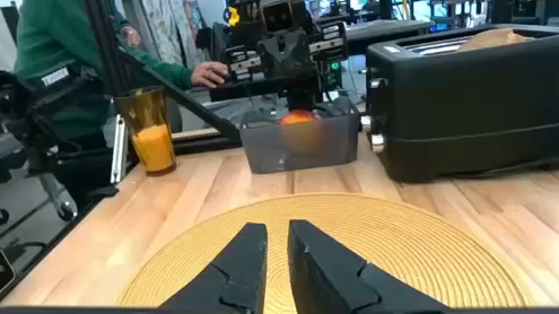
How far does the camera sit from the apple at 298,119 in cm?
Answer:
59.2 cm
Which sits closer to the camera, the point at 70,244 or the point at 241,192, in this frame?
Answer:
the point at 70,244
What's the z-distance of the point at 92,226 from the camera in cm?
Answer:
50.1 cm
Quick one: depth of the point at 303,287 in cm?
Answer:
9.1 cm
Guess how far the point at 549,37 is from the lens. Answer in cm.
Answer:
44.9 cm
